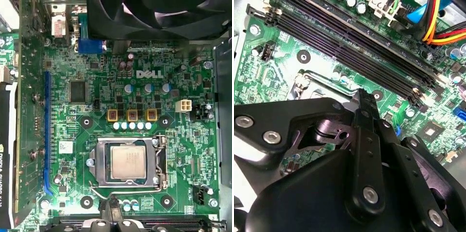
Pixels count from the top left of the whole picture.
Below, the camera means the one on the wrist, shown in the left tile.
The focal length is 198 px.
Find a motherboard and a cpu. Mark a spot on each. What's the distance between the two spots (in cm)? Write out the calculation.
Motherboard: at (97, 65), depth ~ 19.1 cm
Cpu: at (129, 164), depth ~ 18.1 cm
Difference across the image ~ 9.8 cm
Depth difference = 19.1 - 18.1 = 1.0 cm
Straight-line distance = sqrt(difference across the image**2 + depth difference**2) = sqrt(9.8**2 + 1.0**2) = 9.9 cm
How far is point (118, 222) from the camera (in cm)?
10.1
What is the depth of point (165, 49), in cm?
19.3
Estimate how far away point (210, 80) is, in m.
0.193
